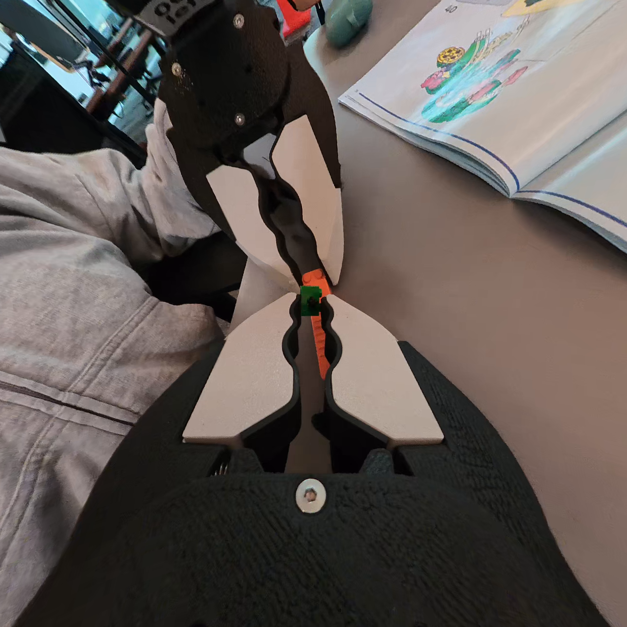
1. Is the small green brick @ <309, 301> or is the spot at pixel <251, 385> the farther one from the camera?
the small green brick @ <309, 301>
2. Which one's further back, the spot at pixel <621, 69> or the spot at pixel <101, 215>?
the spot at pixel <101, 215>
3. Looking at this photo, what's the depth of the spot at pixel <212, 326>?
approximately 12.3 in
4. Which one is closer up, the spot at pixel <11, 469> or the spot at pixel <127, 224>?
the spot at pixel <11, 469>
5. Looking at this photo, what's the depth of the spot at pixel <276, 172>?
approximately 5.8 in
